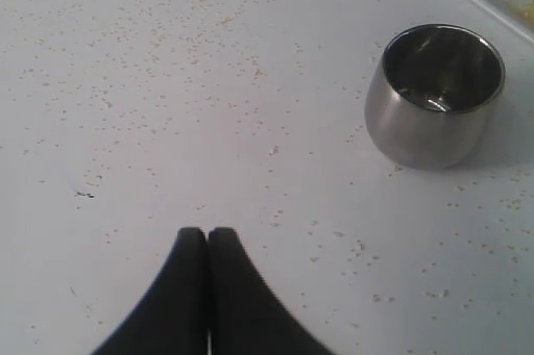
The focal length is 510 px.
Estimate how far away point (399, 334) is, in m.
0.294
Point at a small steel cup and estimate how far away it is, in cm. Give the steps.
Pixel: (437, 83)
Edges: (401, 163), (462, 28)
Apparent span = √((462 − 401)² + (163 − 28)²) = 148 px
True span ≈ 9.0 cm
Distance from the camera = focal length × true span ÷ apparent span = 510 × 9.0 ÷ 148 = 31.0 cm
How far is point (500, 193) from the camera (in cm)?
33.0
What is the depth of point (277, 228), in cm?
33.9
